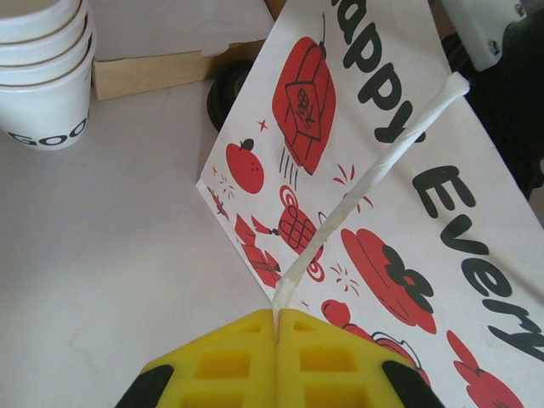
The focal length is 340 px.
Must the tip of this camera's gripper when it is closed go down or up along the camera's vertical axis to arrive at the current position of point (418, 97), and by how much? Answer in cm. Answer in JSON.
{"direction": "up", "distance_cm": 7.0}

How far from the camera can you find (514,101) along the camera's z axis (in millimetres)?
122

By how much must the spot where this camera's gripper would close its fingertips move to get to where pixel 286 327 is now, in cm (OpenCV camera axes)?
(0.2, -0.5, -1.4)

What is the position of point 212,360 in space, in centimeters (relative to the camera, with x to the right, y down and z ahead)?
(-1.3, 3.4, 7.1)

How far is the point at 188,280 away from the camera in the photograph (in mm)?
292

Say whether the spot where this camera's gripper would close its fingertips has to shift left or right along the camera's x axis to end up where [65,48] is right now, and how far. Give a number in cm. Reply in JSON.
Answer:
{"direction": "left", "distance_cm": 10.9}

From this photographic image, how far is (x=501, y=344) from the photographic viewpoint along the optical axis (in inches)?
5.06

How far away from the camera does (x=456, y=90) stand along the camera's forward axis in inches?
3.95

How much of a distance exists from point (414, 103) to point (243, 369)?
0.097m

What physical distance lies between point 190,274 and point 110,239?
0.239 feet

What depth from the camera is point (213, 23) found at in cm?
34.1

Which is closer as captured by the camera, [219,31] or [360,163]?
[360,163]

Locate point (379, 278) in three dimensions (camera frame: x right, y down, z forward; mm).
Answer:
(51, 36, 159)

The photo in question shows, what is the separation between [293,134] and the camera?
0.559 feet

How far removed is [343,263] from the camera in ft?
0.587

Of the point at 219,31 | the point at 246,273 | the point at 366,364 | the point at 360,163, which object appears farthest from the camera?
the point at 219,31

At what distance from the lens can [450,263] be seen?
12.4 centimetres

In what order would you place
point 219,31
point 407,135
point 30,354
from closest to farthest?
point 407,135, point 30,354, point 219,31

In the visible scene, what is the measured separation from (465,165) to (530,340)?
0.070 meters

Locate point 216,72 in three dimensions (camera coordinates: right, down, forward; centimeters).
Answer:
(-5.8, -13.6, 34.5)

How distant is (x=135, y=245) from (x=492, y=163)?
0.261 m

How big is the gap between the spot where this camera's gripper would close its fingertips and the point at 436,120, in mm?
83

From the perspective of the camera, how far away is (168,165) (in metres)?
0.313

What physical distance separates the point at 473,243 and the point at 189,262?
23.5 centimetres

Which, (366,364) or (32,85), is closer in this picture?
(366,364)

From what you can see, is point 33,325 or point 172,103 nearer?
point 33,325

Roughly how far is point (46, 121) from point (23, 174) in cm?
6.7
